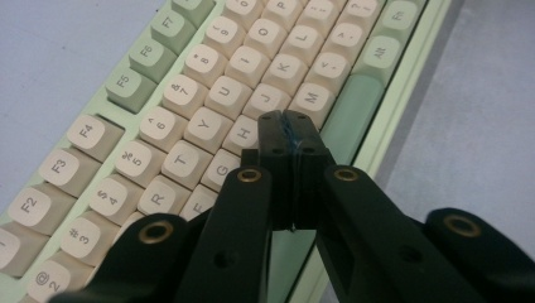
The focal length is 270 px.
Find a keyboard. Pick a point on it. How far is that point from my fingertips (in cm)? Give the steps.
Where the fingertips would meet: at (279, 139), depth: about 10.8 cm
Keyboard: at (229, 59), depth: about 13.8 cm
Ahead = object depth - fingertip depth = 13.8 - 10.8 = 3.0 cm
Right of the fingertips: about -2.4 cm
Down from the fingertips: about -4.2 cm
Straight-line distance = sqrt(ahead^2 + right^2 + down^2) = sqrt(3.0^2 + (-2.4)^2 + (-4.2)^2) = 5.7 cm
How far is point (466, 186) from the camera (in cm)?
13.1
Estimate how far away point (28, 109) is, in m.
0.18
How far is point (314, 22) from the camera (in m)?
0.14
